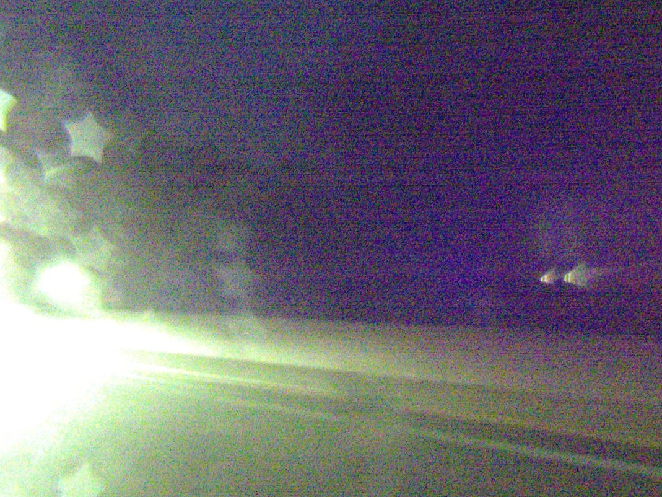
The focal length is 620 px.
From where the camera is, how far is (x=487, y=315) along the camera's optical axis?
23.7 feet

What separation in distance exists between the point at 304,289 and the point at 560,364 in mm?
4789

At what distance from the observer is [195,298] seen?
10.5 m

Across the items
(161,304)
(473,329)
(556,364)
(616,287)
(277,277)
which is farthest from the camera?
(277,277)

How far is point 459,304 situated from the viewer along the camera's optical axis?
8.14 meters

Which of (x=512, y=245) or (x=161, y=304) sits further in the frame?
(x=512, y=245)

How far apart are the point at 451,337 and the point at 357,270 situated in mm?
3884

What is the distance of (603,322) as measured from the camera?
7.46m

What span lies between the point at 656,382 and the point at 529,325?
3.83 ft

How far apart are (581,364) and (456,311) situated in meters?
1.69

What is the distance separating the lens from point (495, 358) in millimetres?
6463

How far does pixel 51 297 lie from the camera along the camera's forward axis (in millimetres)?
12572

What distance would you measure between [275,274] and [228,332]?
264 cm

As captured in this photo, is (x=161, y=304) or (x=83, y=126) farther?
(x=161, y=304)

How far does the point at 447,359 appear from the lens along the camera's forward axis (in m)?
6.76

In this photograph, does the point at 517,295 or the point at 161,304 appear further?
the point at 161,304

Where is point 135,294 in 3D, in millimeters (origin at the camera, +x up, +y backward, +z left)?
(-879, -11788, 3847)

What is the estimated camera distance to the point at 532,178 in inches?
1351

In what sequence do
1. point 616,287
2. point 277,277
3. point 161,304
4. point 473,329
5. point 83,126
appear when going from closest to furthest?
point 83,126, point 473,329, point 616,287, point 161,304, point 277,277

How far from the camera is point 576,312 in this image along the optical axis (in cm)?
759

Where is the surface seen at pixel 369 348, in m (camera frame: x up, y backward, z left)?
(-1.15, -7.33, -0.44)

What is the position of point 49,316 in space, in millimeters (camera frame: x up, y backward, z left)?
(-1288, -11497, 5461)

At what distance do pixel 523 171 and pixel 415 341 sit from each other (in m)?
29.3
